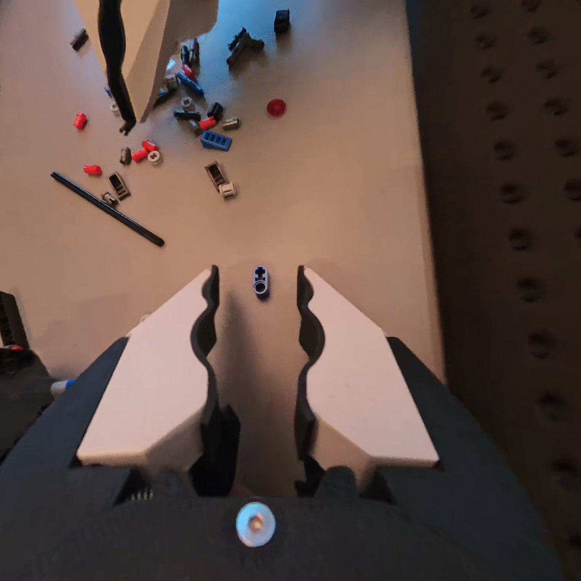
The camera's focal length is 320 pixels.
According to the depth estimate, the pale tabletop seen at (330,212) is 0.173 m from the camera.
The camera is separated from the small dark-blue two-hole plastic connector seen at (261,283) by 0.156 m.
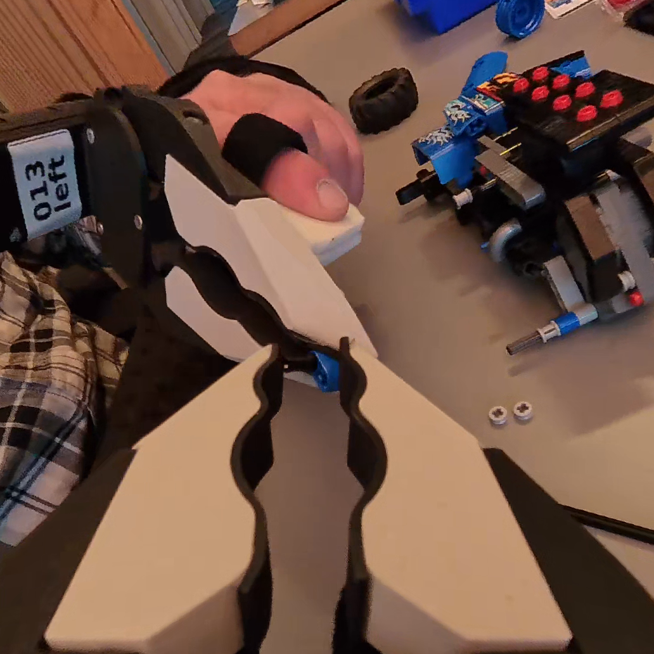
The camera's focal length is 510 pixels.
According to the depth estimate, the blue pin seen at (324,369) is 0.158 m from the camera.
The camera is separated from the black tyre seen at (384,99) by 0.438 m.
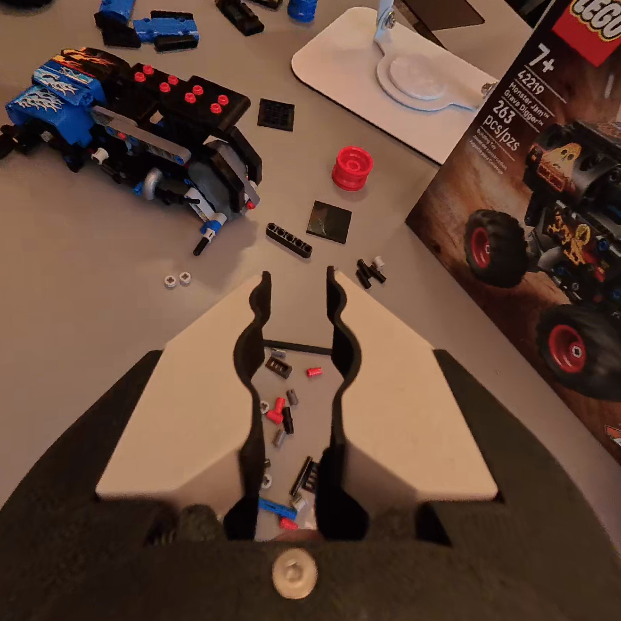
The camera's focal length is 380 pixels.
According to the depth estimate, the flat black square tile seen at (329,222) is 0.306 m from the camera.
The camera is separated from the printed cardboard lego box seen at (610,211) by 0.202 m.
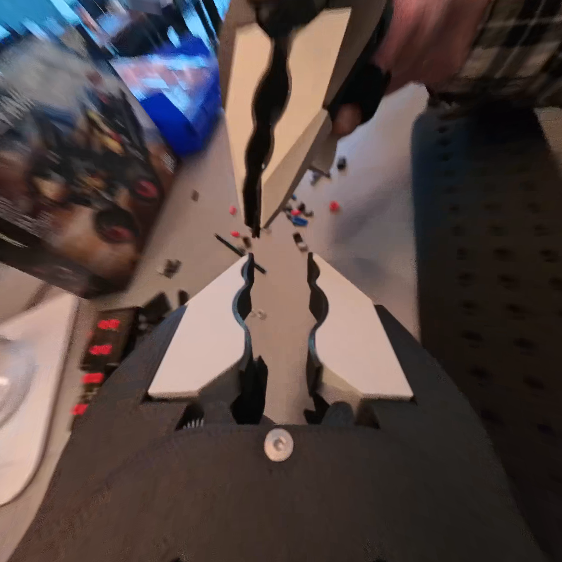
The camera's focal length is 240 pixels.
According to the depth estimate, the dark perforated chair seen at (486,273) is 0.162 m from the camera.
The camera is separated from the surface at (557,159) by 0.202 m.
